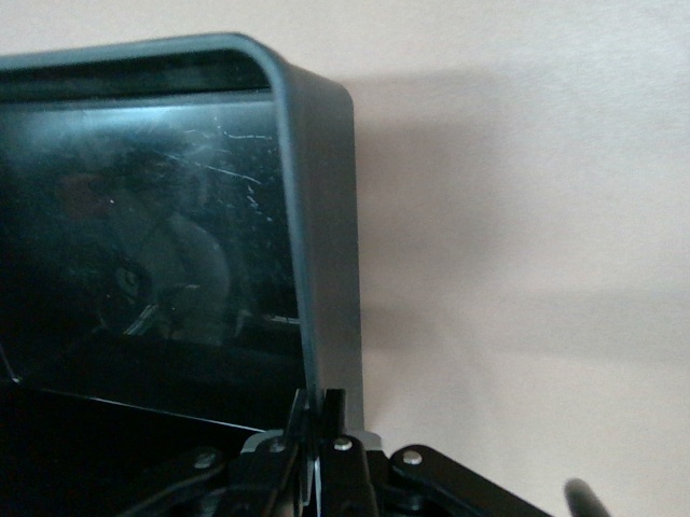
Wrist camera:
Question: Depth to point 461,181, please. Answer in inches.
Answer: approximately 7.7 inches

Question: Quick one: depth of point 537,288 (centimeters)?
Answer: approximately 20.3 centimeters

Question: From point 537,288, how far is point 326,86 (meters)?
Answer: approximately 0.138 meters

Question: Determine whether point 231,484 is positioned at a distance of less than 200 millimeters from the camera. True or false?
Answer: true

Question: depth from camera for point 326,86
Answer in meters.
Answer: approximately 0.139 meters

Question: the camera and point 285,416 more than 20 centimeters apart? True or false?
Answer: true

